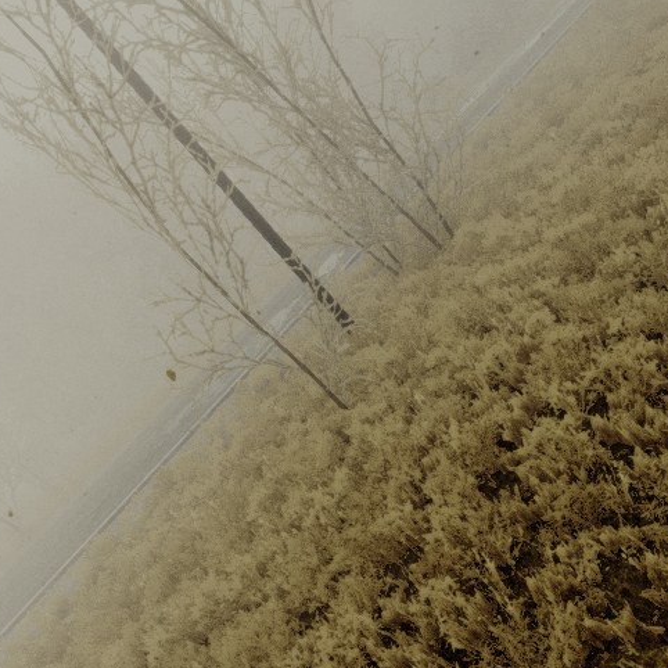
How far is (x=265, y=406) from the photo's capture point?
35.4 ft

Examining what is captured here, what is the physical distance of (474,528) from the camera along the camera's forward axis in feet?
13.2

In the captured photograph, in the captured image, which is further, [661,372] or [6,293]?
[6,293]

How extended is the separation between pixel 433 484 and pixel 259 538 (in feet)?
10.7

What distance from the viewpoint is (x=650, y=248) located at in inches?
215

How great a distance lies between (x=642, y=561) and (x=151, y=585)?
7382 mm

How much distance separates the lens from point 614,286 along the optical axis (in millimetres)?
5773

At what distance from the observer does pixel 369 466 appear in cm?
636

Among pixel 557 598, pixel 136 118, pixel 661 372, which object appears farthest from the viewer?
pixel 136 118

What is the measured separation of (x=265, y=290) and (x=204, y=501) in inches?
723

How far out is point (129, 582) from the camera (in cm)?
865

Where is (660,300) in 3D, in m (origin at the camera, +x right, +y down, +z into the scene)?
(3.46, -0.34, 4.94)

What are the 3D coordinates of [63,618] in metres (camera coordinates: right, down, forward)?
(-6.57, 6.91, 9.97)

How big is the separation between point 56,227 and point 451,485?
32.4m

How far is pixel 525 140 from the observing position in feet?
41.8

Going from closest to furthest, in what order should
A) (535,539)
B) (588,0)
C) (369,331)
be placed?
1. (535,539)
2. (369,331)
3. (588,0)

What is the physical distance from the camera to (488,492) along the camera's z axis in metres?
5.04

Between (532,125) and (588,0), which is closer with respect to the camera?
(532,125)

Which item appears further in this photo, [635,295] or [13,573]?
[13,573]

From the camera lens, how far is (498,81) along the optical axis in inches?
944

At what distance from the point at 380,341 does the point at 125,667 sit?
7.48 m
